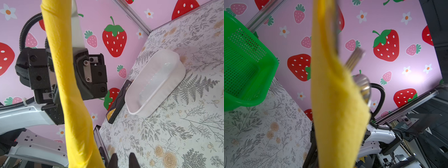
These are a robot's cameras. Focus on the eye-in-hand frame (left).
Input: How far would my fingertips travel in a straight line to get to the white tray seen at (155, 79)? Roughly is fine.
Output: Something like 17 inches.
